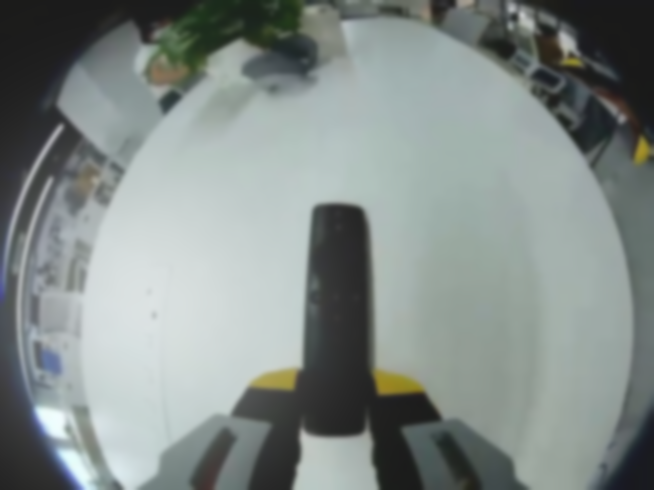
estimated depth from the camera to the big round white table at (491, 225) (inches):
5.5
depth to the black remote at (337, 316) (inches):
4.7
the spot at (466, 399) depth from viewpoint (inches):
4.1
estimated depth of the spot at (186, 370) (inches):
6.0
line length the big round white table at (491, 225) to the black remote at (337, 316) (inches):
5.4
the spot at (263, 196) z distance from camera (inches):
7.6
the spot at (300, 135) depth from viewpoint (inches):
8.4
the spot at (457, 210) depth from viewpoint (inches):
5.9
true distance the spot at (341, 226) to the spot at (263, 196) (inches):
3.9
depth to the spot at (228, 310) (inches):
6.4
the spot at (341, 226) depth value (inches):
5.5
